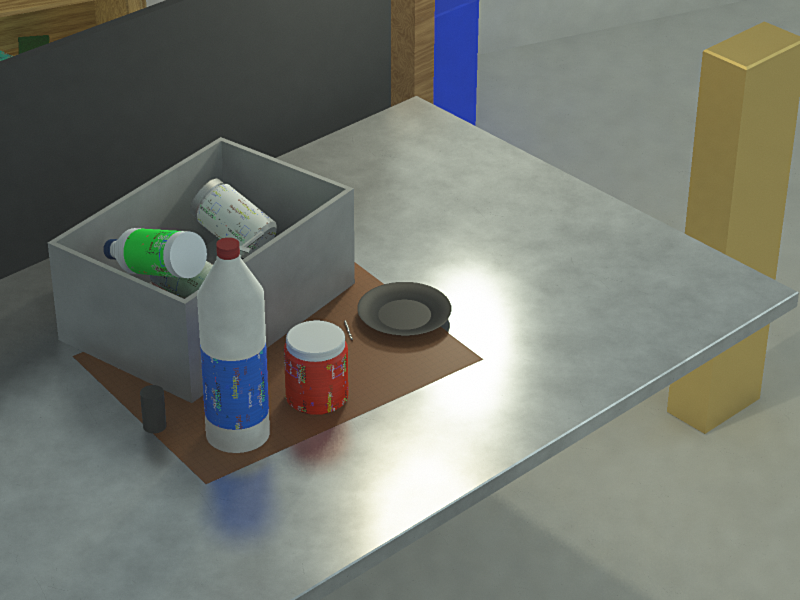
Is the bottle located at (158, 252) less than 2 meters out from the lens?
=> no
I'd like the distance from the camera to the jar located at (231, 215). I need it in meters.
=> 2.97 meters
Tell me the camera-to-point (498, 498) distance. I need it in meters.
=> 4.03 meters
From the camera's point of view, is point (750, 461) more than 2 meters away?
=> yes
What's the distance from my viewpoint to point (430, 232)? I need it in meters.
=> 3.18 meters
